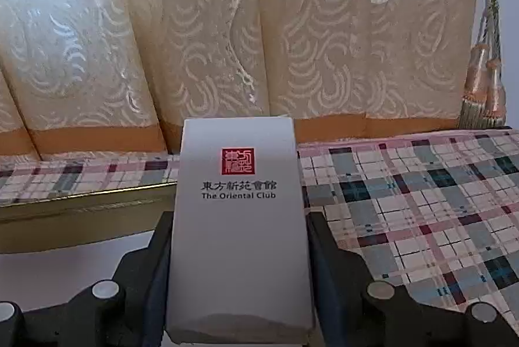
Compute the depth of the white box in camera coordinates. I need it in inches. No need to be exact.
4
